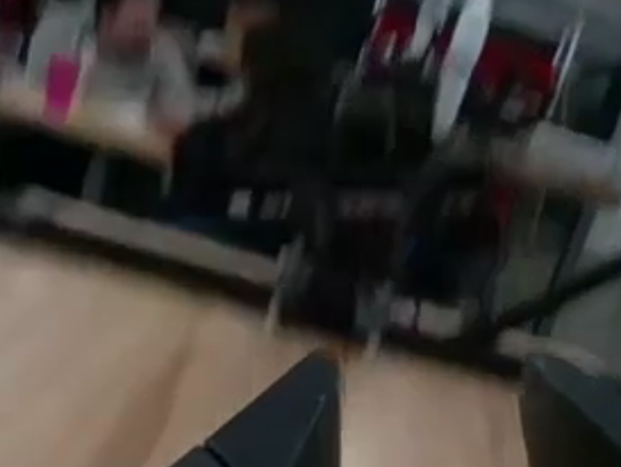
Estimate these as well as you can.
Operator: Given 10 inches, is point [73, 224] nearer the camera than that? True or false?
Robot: False.
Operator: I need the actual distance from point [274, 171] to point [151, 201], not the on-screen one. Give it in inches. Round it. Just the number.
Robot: 84
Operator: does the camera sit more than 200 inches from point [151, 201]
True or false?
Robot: False.
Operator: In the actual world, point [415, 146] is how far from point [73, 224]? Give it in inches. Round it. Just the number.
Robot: 18
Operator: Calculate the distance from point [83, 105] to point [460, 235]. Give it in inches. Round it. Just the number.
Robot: 87
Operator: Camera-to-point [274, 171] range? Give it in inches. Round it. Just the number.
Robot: 24
